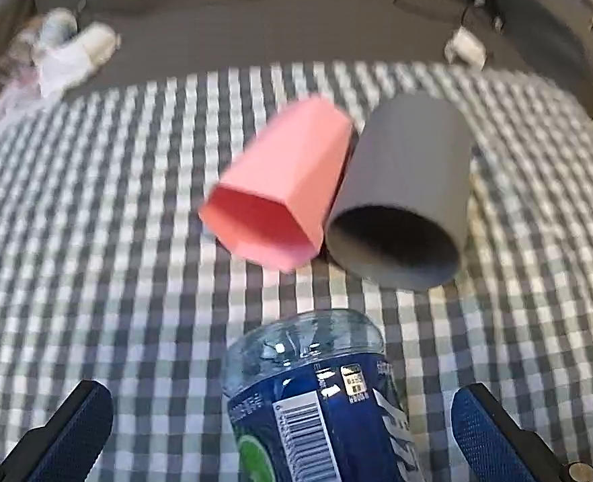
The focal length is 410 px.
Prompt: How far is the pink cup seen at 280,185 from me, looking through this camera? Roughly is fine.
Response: approx. 20 cm

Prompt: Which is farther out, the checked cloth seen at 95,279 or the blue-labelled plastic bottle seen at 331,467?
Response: the checked cloth

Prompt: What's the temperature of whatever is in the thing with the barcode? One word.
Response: Unknown

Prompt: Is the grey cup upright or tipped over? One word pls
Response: Tipped

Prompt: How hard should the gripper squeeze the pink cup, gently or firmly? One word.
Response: Gently

